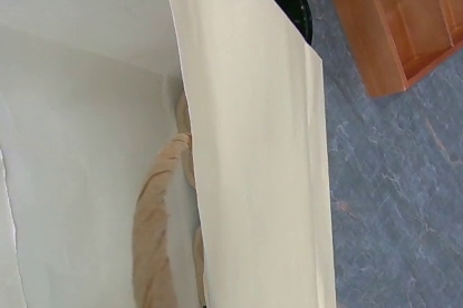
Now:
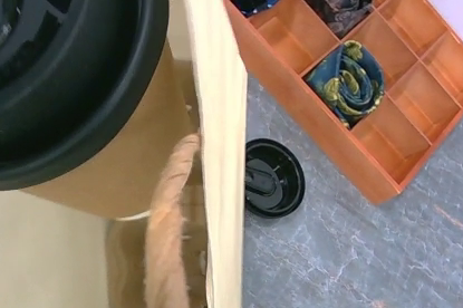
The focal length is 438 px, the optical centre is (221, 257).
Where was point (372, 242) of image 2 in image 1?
[355, 138]
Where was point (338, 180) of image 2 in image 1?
[343, 56]
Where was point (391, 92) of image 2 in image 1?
out of view
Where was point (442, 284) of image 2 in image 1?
[406, 201]
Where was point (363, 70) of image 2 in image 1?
out of view
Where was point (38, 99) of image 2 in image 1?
moved
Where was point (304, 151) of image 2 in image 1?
[318, 7]
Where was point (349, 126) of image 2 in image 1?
out of view
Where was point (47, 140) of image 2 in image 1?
moved
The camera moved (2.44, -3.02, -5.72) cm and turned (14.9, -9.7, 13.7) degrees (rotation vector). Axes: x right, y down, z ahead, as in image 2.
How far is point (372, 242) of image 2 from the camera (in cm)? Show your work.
Match in image 1: (355, 138)
Lens distortion: small
Corrected for the turn = (355, 138) rotated by (-14.9, 9.7, -13.7) degrees = (413, 213)
Parallax in x = 413 - 372 = 41 px
Pixels from centre = 413 - 221 = 192 px
Depth = (focal length × move right - pixels from centre × move ahead) / parallax = (438 × 2.44 - 192 × (-5.72)) / 41 = (1068.72 - (-1098.24)) / 41 = 2166.96 / 41 = 52.9 cm
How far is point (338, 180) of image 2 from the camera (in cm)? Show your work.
Match in image 1: (343, 56)
Lens distortion: small
Corrected for the turn = (343, 56) rotated by (-14.9, 9.7, -13.7) degrees = (375, 144)
Parallax in x = 375 - 338 = 37 px
Pixels from centre = 375 - 221 = 154 px
Depth = (focal length × move right - pixels from centre × move ahead) / parallax = (438 × 2.44 - 154 × (-5.72)) / 37 = (1068.72 - (-880.88)) / 37 = 1949.6 / 37 = 52.7 cm
